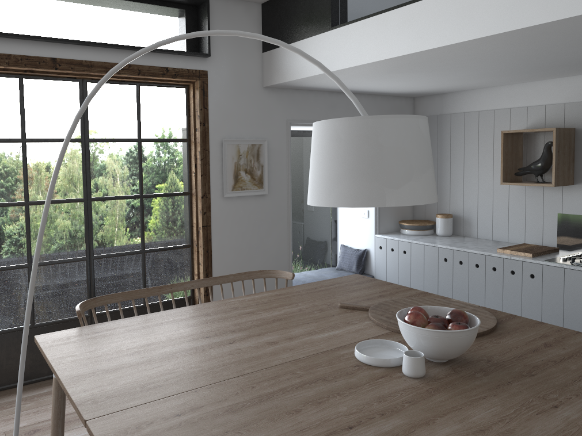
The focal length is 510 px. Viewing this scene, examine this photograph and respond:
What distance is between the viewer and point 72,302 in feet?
12.0

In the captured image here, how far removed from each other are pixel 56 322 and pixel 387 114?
3576mm

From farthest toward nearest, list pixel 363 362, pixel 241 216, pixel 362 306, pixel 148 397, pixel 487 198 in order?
1. pixel 487 198
2. pixel 241 216
3. pixel 362 306
4. pixel 363 362
5. pixel 148 397

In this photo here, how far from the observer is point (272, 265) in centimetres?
450

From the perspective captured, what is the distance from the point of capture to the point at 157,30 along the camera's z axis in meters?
3.80

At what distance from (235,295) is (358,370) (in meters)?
2.44

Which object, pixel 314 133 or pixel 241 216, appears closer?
pixel 314 133

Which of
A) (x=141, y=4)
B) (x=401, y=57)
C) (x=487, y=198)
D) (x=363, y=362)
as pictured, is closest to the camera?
(x=363, y=362)

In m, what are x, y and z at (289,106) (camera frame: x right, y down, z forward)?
(-0.01, -0.98, 4.45)

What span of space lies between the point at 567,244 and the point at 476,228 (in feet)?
2.72

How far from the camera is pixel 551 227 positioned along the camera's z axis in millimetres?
4379

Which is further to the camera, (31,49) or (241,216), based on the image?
(241,216)

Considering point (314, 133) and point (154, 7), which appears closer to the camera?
point (314, 133)

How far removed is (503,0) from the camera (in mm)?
2515

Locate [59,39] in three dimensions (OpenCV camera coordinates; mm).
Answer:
(-1537, -1177, 3226)

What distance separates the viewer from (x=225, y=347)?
220 centimetres

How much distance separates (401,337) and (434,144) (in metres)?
3.32

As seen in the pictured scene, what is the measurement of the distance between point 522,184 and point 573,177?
1.25 ft

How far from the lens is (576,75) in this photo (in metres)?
4.10

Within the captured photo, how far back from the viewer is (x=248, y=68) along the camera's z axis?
417 cm

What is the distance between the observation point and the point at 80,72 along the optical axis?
3.38 meters

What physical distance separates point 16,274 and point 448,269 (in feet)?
11.3

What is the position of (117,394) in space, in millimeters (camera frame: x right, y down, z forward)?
(-601, 611, 1765)
